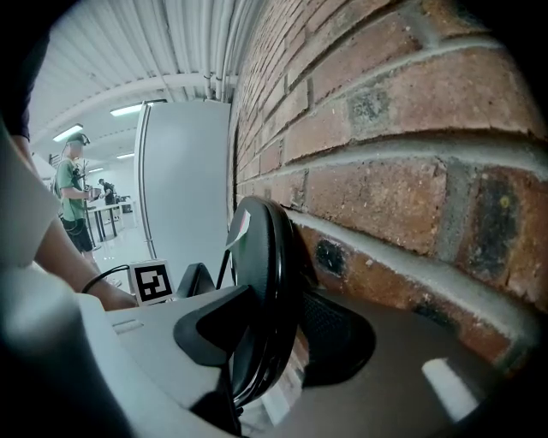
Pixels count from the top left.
1. How much distance separates the camera from the surface at x=269, y=227? Report lengths in cm. Roughly is fine. Format: JSON
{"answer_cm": 10}
2. What's the range from the camera to the surface at x=269, y=234? Report lengths in cm. Roughly is fine. Format: JSON
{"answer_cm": 10}
3. How far from the camera would you say the surface at x=298, y=120 is? Report lengths in cm. Roughly is fine. Format: JSON
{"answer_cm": 13}
